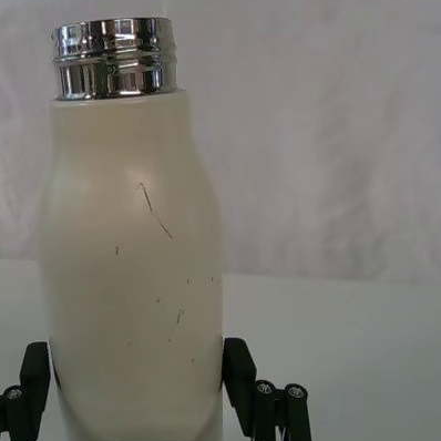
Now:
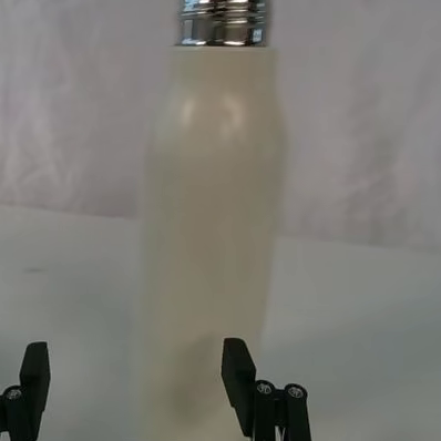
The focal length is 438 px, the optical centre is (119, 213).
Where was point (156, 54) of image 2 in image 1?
hidden
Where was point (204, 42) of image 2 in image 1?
[90, 95]
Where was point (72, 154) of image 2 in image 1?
[25, 194]
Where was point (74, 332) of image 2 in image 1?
hidden
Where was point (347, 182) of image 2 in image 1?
[322, 211]
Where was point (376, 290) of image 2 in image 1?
[362, 341]
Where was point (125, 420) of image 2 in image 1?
out of view
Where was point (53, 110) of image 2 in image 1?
[1, 147]
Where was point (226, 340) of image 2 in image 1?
on the gripper
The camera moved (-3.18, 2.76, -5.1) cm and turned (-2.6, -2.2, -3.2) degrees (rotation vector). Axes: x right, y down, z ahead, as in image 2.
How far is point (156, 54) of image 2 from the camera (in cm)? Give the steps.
In image 1: hidden, so can't triangulate
Depth ≈ 54.5 cm
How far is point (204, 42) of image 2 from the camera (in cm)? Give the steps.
In image 1: (90, 95)
Lens distortion: small
With the camera's turn undone = (90, 95) rotated by (2.6, 2.2, 3.2) degrees = (114, 73)
Shift in x = 114 - 204 = -90 px
Pixels from centre = 114 - 119 = -5 px
Depth = (focal length · move right - pixels from centre · move ahead) / shift = (438 · (-3.18) - (-5) · (-5.1)) / (-90) = (-1392.84 - 25.5) / (-90) = -1418.34 / (-90) = 15.8 cm
